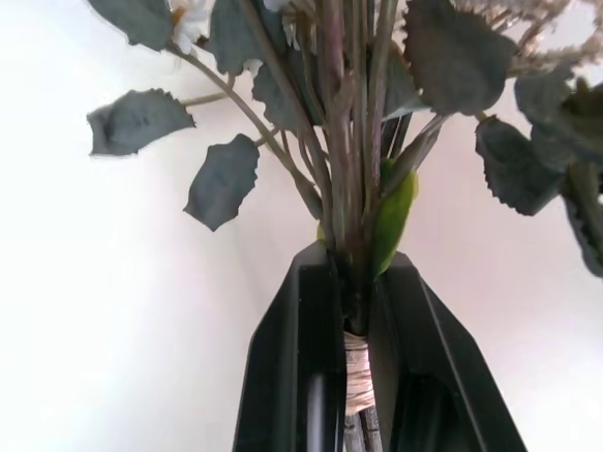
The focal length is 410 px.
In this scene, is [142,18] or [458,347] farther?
[142,18]

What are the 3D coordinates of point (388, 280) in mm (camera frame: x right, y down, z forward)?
(16, 10, 77)

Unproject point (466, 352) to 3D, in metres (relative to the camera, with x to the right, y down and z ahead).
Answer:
(0.027, 0.021, 0.066)

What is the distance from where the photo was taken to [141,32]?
0.10 meters

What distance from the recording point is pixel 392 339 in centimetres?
6.8

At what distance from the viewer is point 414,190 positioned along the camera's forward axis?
0.08 m

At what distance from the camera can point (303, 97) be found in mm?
85

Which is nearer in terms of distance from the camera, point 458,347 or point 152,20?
point 458,347

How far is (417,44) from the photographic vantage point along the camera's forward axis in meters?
0.08

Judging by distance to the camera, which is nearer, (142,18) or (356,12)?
(356,12)

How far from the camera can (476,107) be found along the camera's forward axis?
74 mm

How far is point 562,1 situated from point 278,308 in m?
0.08

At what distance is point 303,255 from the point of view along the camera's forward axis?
8.5cm

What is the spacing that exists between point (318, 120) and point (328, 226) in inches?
0.86

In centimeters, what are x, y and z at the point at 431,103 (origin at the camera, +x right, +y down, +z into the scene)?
(2.4, -2.3, 7.5)

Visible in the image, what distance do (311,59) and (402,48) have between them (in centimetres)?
1.8

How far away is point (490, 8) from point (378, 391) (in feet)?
0.24

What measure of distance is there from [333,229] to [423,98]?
0.100 feet

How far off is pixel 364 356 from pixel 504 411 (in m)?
0.03

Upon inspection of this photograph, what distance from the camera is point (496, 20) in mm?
75

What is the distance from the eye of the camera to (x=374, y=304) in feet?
0.26
